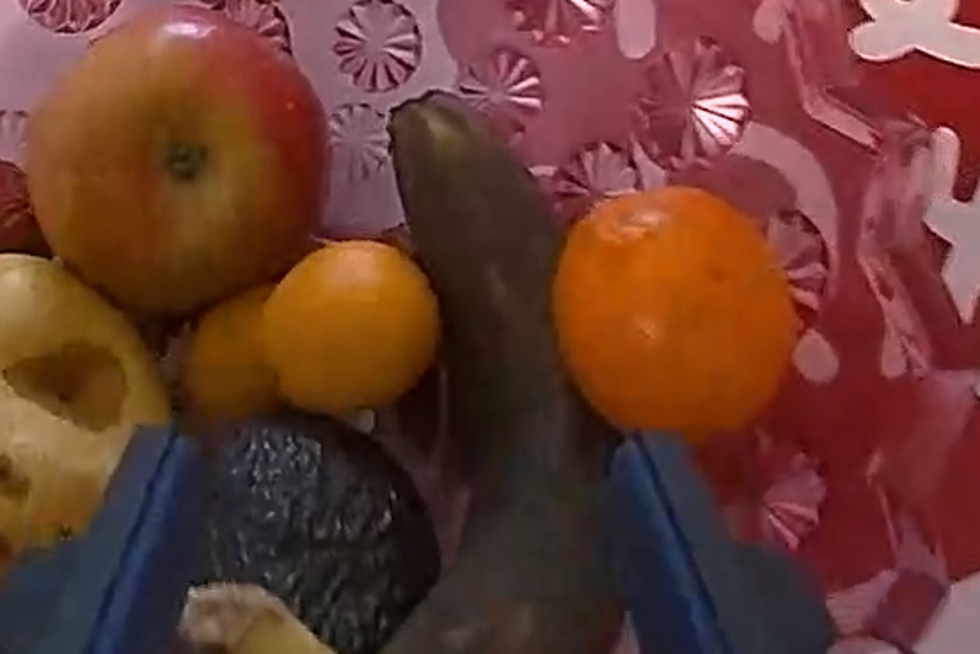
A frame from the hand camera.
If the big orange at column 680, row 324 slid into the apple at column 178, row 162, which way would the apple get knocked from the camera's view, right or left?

left

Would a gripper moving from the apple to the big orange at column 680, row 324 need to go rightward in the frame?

yes

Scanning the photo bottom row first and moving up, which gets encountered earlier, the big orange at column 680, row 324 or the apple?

the big orange

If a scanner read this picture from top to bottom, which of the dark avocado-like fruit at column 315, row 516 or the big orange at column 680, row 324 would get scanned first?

the big orange

